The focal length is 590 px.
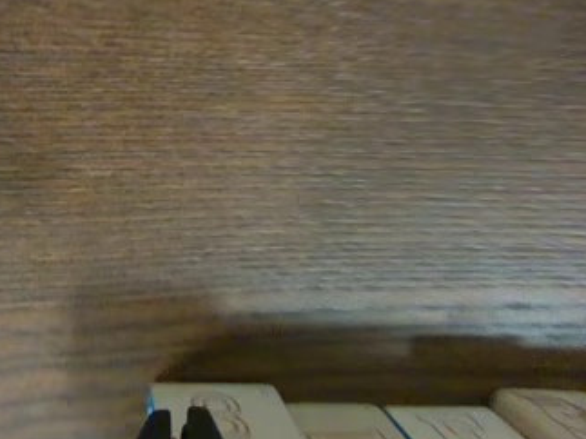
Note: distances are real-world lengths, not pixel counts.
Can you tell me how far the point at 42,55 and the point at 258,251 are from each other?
6.3cm

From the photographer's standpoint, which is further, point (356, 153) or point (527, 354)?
point (527, 354)

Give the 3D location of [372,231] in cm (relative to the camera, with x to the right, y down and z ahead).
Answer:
(1.8, 0.3, 14.4)

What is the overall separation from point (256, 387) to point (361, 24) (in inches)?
3.39

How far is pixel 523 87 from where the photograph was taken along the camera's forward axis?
5.76 inches

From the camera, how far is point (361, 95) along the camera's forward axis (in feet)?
0.44

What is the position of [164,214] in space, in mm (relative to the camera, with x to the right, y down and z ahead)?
(-28, -1, 128)

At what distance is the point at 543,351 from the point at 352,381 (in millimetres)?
53

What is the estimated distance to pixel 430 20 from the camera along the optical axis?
0.14m

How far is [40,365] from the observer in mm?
127

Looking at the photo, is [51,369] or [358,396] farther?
[358,396]

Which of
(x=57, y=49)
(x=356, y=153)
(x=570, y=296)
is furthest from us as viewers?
(x=570, y=296)

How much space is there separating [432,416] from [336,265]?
48 mm

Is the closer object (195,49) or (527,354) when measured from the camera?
(195,49)

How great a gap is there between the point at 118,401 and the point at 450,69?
10.8 centimetres

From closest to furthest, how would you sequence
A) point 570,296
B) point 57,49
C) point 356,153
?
point 57,49, point 356,153, point 570,296

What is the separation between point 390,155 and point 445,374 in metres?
0.06

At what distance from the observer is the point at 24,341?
0.12 metres

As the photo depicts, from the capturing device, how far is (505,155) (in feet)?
0.49

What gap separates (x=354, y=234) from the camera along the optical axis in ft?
0.47

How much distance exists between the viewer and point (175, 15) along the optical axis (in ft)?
0.39

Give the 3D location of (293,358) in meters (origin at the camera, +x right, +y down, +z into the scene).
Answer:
(0.000, 0.034, 0.147)

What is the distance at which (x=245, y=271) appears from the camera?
13.7 cm
